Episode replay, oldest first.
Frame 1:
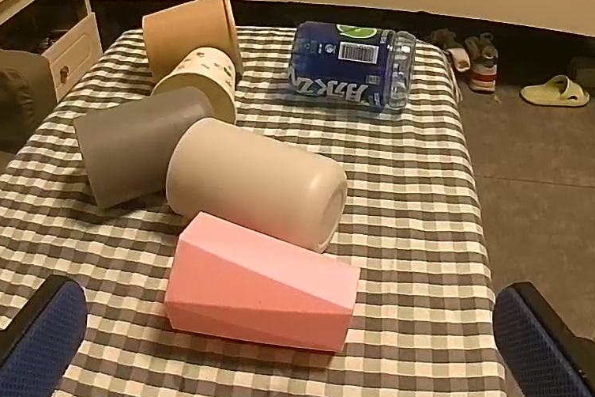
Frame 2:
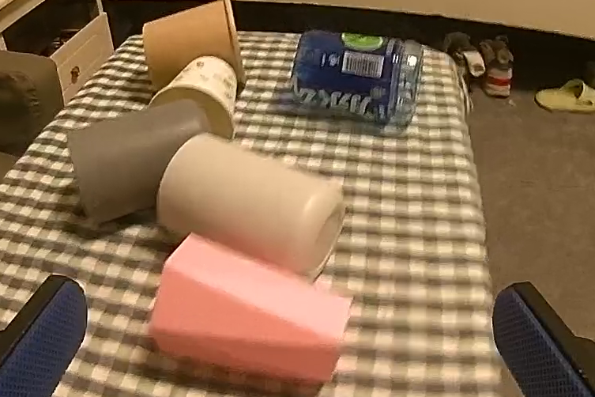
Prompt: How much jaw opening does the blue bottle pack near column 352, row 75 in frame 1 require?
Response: In reality, the blue bottle pack near column 352, row 75 in frame 1 is 6.9 cm wide.

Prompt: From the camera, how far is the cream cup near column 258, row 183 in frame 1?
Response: The distance between the camera and the cream cup near column 258, row 183 in frame 1 comes out to 29.1 cm.

